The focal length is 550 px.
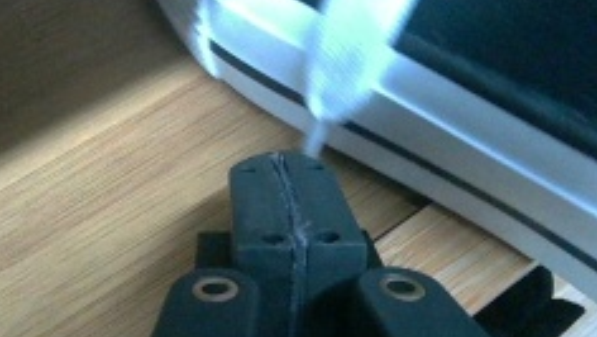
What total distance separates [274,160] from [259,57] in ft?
0.092

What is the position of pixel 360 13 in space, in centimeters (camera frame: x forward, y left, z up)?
(10.3, -1.1, 2.8)

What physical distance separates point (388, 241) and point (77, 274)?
0.066 metres

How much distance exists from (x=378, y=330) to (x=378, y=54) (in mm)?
57

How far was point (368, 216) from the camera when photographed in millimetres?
121

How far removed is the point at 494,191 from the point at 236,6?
0.062 meters

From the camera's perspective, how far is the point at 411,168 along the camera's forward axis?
4.58 inches

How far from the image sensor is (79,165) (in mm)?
126

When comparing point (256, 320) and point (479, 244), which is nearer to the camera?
point (256, 320)

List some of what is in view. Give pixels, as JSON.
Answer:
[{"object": "white sole band", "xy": [471, 140]}]

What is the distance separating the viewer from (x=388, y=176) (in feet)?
0.411

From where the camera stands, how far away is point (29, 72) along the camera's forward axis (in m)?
0.142

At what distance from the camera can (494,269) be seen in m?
0.115

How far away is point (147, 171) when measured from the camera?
0.125m

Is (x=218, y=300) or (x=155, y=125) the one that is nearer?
(x=218, y=300)

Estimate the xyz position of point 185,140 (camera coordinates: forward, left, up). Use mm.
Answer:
(130, 27, 7)

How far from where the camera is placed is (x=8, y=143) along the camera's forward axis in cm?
12.9
